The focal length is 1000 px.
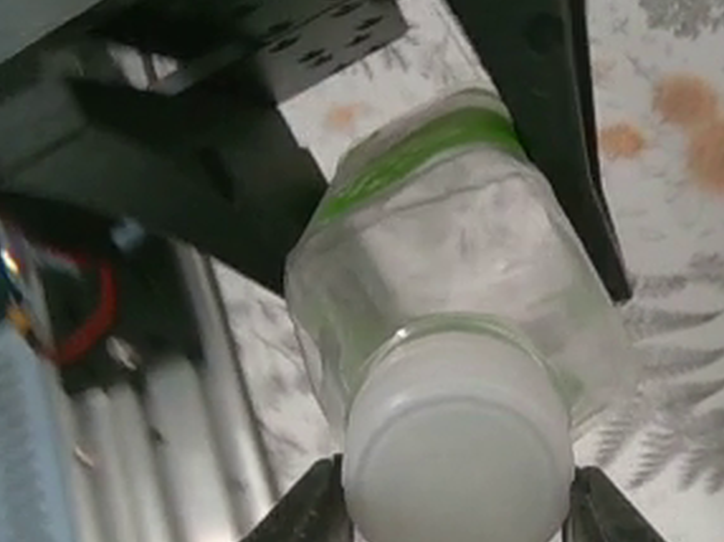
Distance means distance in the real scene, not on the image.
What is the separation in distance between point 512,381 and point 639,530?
0.03 meters

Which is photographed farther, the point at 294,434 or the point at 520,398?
the point at 294,434

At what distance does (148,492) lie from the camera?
0.46 metres

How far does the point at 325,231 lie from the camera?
0.19 metres

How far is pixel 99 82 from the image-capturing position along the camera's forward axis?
0.583 ft

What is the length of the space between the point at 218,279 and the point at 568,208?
319mm

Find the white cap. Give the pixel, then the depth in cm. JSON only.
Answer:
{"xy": [451, 459], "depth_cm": 13.3}

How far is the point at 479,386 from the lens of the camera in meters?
0.13

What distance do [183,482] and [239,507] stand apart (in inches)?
1.21

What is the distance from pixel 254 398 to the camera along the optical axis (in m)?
0.47

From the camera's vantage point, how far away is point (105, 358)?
49.4 centimetres

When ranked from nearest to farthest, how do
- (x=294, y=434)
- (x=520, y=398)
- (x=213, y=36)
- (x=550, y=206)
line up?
(x=520, y=398) < (x=550, y=206) < (x=213, y=36) < (x=294, y=434)

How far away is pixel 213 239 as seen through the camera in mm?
206

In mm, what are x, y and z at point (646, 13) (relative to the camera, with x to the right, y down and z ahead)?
(150, -134, 521)

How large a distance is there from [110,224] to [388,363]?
39.7 centimetres

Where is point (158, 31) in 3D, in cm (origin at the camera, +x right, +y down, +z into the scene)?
(-3.7, -4.4, 19.4)

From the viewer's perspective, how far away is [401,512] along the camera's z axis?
5.30 inches

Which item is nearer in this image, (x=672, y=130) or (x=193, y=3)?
(x=193, y=3)
